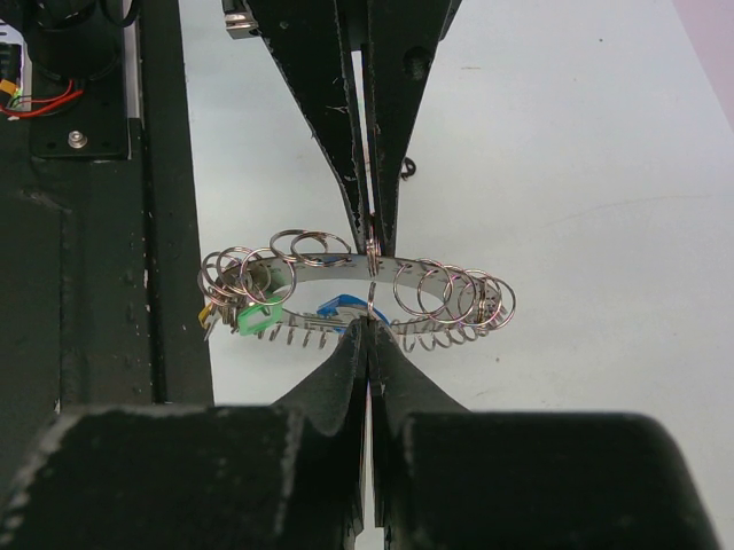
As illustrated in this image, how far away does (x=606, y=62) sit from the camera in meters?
0.59

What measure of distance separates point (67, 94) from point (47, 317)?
194 mm

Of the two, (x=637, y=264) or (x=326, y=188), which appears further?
(x=637, y=264)

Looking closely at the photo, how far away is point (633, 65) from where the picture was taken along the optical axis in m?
0.60

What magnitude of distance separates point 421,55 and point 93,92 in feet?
1.26

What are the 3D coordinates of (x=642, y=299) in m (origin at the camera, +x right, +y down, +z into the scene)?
(0.288, 0.023, 0.473)

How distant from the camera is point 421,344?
1.298ft

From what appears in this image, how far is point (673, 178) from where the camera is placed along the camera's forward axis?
54.7 centimetres

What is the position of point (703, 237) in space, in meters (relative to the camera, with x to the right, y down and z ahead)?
(0.393, -0.048, 0.525)

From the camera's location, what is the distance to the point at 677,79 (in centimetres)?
61.0

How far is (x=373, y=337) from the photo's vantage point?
125 mm

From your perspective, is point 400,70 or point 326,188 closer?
point 400,70

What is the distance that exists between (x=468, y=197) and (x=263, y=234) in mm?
211

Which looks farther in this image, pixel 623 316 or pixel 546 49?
pixel 546 49

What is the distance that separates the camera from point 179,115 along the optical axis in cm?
41.4

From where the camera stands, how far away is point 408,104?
0.433 ft

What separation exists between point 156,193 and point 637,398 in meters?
0.48
